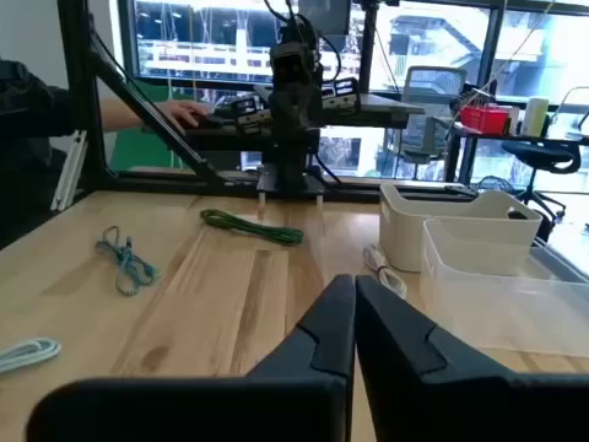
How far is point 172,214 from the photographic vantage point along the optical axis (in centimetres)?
66.0

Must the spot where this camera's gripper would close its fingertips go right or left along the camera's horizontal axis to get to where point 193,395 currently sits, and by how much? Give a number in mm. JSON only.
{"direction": "left", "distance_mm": 27}

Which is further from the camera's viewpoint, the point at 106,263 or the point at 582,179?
the point at 582,179

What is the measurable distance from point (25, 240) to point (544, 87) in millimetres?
4191

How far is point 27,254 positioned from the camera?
50.9 centimetres

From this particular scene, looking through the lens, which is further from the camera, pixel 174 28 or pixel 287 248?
pixel 174 28

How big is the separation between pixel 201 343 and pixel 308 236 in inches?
10.79

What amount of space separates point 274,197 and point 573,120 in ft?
11.083

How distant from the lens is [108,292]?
1.433ft

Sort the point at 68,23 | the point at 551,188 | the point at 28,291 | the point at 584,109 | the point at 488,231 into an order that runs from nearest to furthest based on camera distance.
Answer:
1. the point at 28,291
2. the point at 488,231
3. the point at 68,23
4. the point at 584,109
5. the point at 551,188

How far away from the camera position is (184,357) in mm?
348

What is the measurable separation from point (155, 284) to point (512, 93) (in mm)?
3965

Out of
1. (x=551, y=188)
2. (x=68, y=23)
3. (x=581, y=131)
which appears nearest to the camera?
(x=68, y=23)

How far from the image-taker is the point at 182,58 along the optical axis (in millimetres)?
3404

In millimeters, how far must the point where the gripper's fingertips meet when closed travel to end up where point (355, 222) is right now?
560

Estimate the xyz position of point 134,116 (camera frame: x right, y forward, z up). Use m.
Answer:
(-0.309, 0.790, 0.203)

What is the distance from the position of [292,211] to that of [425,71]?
8.719ft

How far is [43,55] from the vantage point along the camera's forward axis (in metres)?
2.231

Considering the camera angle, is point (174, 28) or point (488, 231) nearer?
point (488, 231)

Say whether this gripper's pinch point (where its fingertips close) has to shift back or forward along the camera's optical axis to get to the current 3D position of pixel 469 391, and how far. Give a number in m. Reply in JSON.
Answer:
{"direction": "back", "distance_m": 0.067}

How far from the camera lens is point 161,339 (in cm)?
36.9

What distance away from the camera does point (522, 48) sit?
11.227ft

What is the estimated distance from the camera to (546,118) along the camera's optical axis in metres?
2.198

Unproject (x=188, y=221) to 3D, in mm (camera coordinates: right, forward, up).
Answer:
(-165, 635, -1)

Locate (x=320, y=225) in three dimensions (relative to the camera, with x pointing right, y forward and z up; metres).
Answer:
(0.044, 0.643, -0.007)

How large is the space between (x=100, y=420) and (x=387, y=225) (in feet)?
1.717

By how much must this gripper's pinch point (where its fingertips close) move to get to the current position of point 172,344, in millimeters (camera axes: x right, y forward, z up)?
(-127, 256, -92)
